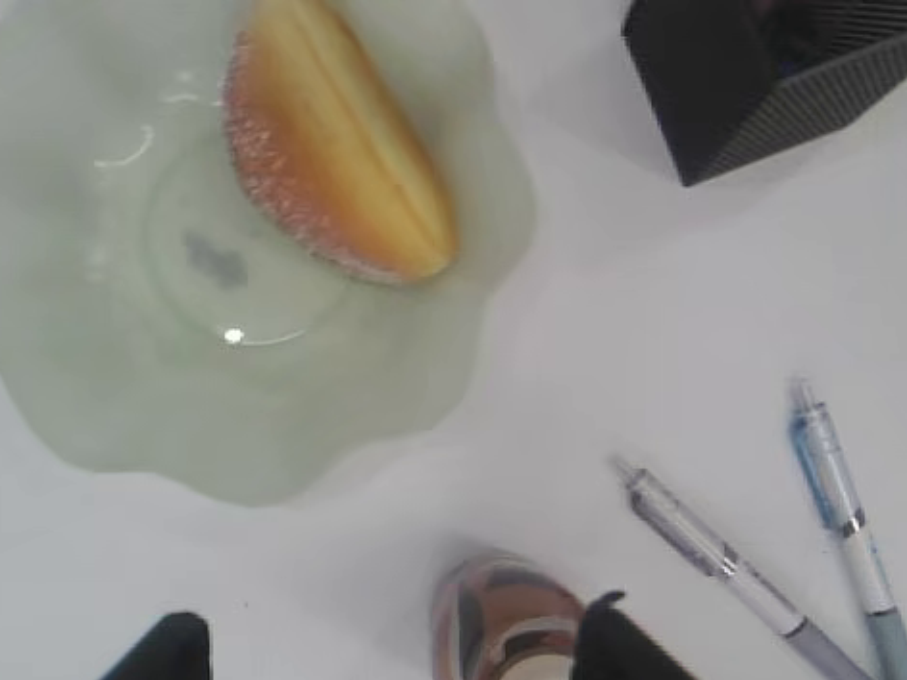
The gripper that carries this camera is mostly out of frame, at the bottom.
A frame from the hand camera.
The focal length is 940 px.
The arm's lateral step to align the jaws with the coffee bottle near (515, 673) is 32 millimetres right.
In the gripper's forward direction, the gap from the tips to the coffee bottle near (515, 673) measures 92 millimetres.
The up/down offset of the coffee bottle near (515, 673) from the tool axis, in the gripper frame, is 65 millimetres down.
